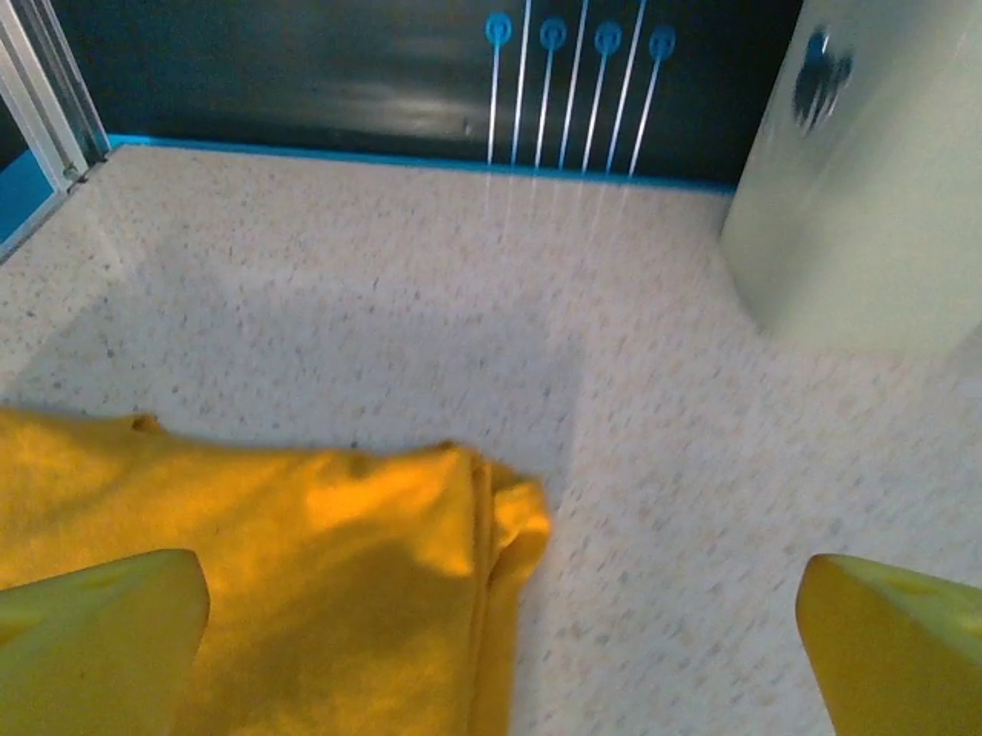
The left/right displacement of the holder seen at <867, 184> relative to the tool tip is 15.7 cm to the right.
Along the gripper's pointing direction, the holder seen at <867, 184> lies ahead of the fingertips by 19.8 cm.
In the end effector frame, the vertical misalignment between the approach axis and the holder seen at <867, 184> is 2.7 cm up.
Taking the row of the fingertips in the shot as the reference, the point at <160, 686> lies below it.
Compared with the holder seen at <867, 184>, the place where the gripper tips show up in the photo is lower.
